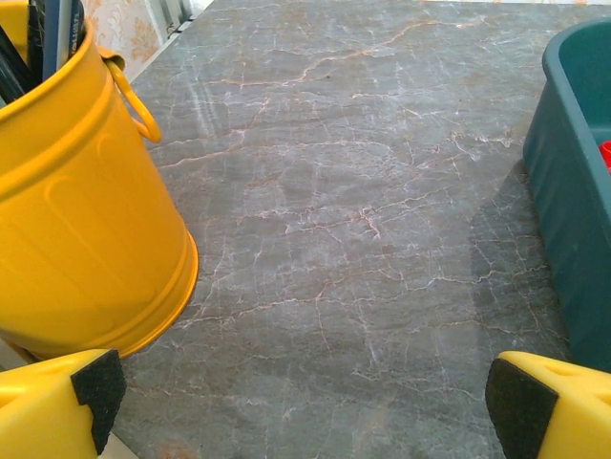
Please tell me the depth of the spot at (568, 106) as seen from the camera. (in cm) 15.0 centimeters
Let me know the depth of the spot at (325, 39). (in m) 0.342 meters
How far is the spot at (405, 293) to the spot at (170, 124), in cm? 20.8 centimeters
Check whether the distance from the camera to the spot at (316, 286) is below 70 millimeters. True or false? False
